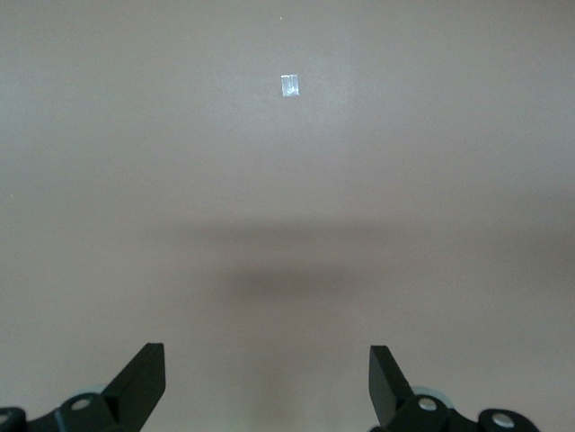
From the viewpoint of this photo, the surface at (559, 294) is 0.569 metres away.
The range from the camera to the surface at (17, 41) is 0.503 metres.
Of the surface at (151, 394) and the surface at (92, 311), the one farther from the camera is the surface at (92, 311).
